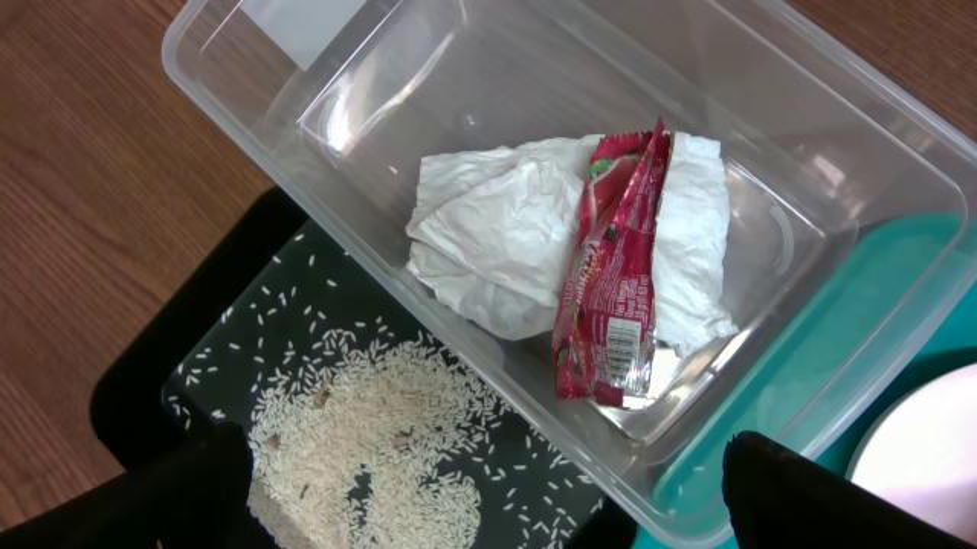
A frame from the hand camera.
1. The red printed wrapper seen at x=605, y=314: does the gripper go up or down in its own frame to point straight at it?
down
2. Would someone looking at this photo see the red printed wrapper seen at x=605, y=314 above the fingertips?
yes
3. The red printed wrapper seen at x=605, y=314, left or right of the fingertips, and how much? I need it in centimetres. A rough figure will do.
right by 6 centimetres
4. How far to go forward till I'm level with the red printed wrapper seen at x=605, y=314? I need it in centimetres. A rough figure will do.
around 14 centimetres
